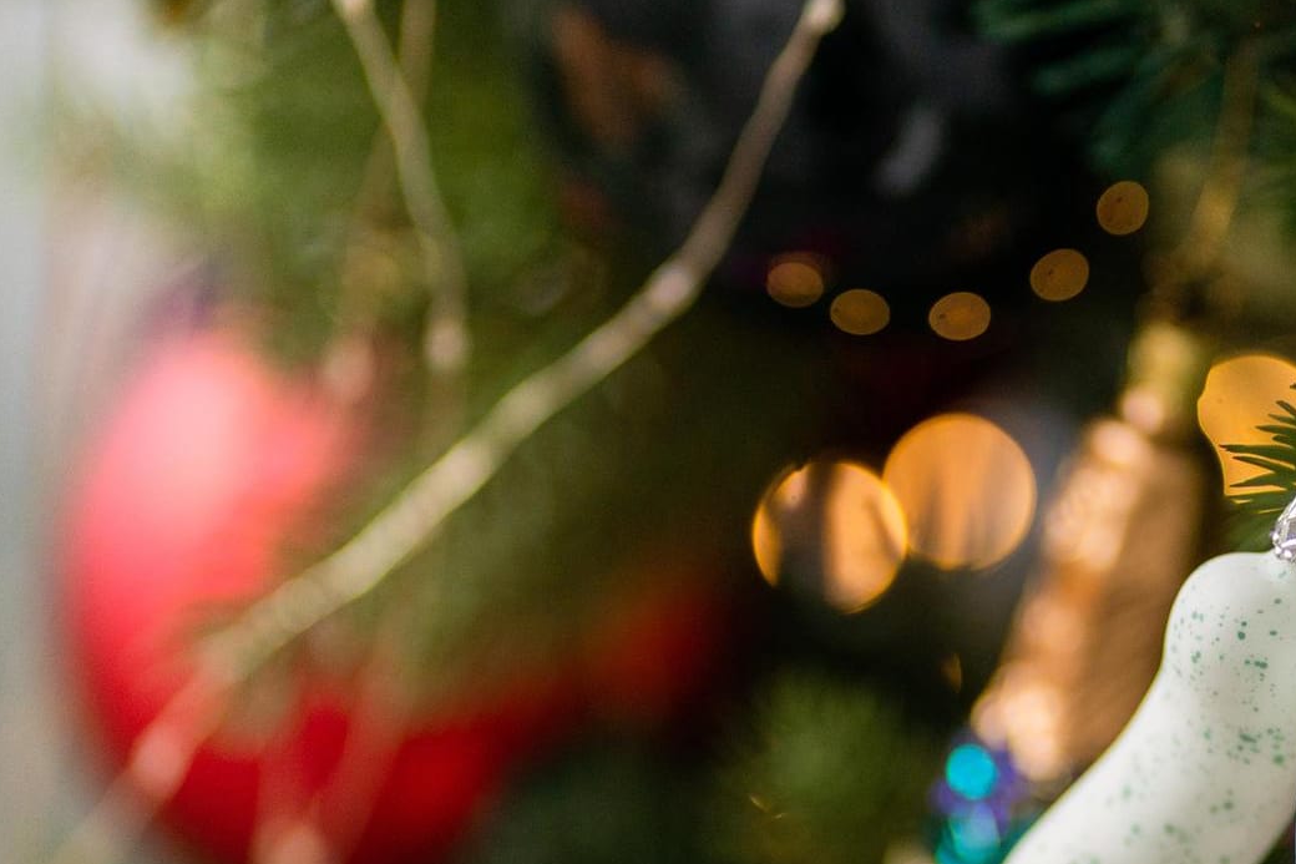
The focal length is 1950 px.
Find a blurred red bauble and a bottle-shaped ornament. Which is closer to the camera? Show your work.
Blurred red bauble: pixel (328, 738), depth ≈ 31.5 cm
Bottle-shaped ornament: pixel (1036, 721), depth ≈ 26.4 cm
Depths: 26.4 < 31.5
Answer: bottle-shaped ornament
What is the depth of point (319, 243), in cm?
31.7
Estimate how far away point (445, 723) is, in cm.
31.6
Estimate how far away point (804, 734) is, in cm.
30.5
